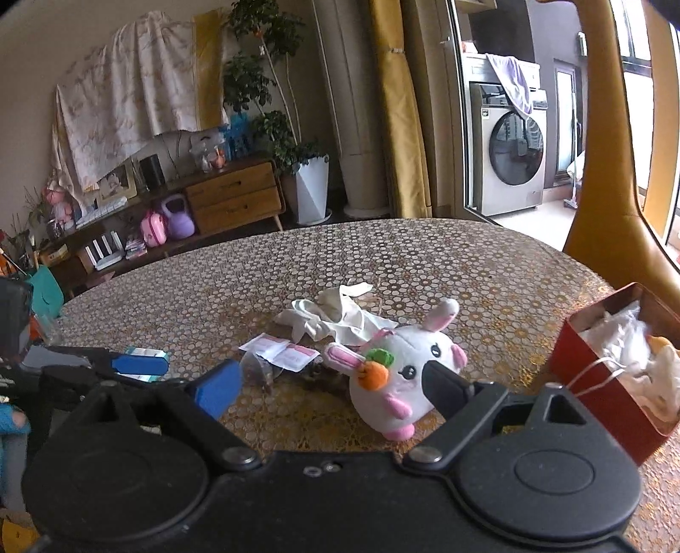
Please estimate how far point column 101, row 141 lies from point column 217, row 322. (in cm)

About 179.8 cm

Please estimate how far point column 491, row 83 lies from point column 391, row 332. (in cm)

About 169.8 cm

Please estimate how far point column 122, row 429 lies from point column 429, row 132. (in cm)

About 165.0 cm

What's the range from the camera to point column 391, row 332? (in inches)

About 10.2 in

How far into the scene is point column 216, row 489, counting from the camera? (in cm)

About 4.9 cm

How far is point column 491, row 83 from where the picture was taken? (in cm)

About 125.4 cm

